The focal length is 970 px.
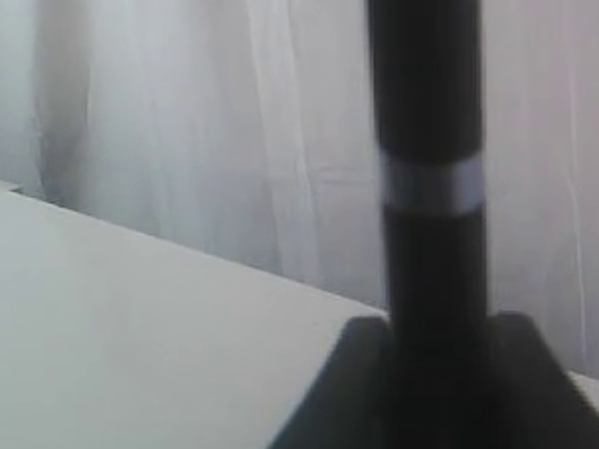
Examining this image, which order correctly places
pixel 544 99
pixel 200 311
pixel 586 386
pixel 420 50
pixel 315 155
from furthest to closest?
pixel 315 155, pixel 200 311, pixel 544 99, pixel 586 386, pixel 420 50

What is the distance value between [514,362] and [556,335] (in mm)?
821

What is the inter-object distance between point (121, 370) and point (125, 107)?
1.732 ft

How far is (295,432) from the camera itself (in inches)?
3.69

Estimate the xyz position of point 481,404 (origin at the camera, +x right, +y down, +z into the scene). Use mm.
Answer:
(19, 18, 101)

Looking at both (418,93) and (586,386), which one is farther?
(586,386)

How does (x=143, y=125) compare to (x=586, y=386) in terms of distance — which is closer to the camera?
(x=586, y=386)

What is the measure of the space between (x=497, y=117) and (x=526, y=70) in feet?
0.191

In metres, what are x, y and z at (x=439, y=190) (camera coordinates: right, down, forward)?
(0.013, -0.003, 0.088)

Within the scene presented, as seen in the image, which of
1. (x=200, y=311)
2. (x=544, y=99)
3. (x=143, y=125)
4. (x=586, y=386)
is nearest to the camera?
(x=586, y=386)

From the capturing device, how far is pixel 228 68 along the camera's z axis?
110.8cm

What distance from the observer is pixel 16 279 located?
3.429ft

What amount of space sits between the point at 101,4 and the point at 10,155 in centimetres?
39.5

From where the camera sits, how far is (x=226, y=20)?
3.551 feet

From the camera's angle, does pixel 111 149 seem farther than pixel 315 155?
Yes

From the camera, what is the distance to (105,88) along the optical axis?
1.309 m

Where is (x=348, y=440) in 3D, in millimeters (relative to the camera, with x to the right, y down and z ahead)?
(5, 20, 91)

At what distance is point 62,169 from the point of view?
146.1 cm

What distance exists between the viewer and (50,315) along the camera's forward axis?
3.136ft

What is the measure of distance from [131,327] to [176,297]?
0.061 m

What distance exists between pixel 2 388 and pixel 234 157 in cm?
41.2

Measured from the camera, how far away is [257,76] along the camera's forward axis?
1.075 m

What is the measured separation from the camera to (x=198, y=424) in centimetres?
75.2
